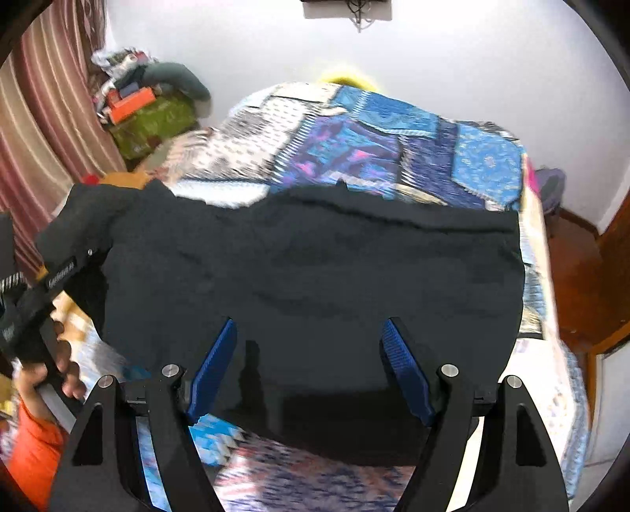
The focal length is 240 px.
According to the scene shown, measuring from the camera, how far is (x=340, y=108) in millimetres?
425

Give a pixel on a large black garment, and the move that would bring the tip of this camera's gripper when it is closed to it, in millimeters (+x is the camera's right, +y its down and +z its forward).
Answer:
[315,268], offset (4, -32, 26)

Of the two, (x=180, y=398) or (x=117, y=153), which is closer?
(x=180, y=398)

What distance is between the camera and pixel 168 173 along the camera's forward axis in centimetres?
74.8

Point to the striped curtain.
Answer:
(43, 130)

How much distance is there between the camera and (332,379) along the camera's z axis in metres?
0.11

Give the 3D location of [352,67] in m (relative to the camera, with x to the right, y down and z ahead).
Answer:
(0.225, -0.956, 0.908)

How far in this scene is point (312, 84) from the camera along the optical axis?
491 millimetres

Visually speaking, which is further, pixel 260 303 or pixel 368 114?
pixel 368 114

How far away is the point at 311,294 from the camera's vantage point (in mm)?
146

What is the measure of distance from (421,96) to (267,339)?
1.31m

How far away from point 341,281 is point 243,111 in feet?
1.54

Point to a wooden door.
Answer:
(606, 284)

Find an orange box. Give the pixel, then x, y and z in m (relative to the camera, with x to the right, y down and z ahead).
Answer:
(133, 106), at (-0.928, -0.828, 0.848)

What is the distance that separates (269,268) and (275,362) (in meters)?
0.06

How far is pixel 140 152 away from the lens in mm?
1134

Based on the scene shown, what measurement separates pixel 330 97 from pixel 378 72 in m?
0.76

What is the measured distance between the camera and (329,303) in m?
0.14

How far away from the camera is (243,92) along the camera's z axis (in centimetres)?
116.1

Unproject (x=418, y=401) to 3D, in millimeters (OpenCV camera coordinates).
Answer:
(37, 47, 65)

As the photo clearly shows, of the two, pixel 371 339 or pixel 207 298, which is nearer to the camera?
pixel 371 339
